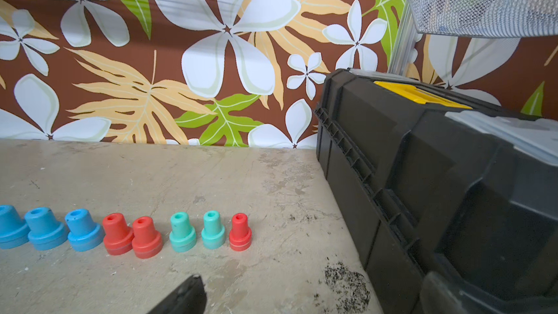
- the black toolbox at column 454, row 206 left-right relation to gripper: Right.
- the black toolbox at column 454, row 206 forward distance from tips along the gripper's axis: 45 millimetres.
